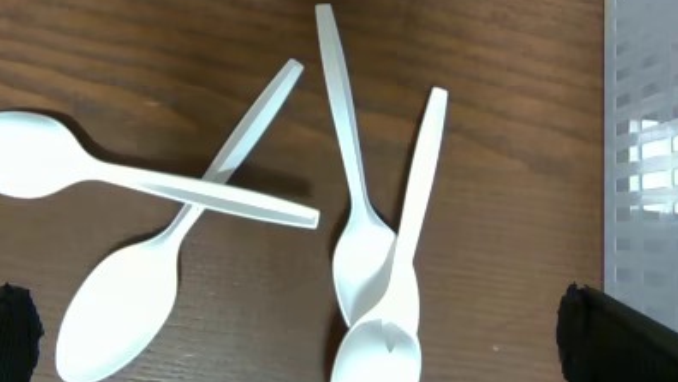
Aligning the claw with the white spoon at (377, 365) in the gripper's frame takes 3.5 centimetres right and 11.5 centimetres down.
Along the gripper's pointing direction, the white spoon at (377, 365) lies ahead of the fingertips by 8.7 centimetres.
